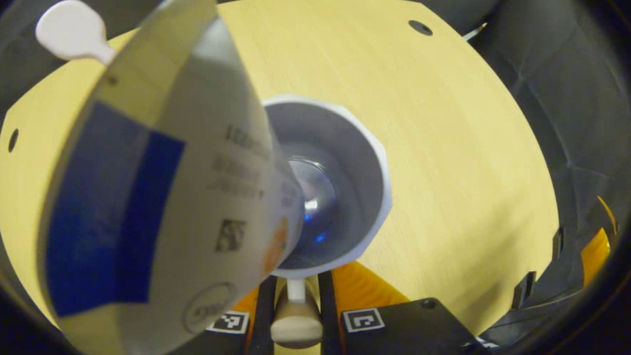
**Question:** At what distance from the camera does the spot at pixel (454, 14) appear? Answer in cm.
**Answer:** 42.6

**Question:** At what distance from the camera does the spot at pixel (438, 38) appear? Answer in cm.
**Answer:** 35.9

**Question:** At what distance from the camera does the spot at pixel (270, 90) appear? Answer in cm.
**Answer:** 25.4

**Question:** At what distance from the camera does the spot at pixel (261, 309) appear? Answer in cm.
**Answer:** 8.2

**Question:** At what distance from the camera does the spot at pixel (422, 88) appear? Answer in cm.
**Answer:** 29.7

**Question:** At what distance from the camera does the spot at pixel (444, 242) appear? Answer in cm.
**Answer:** 23.8

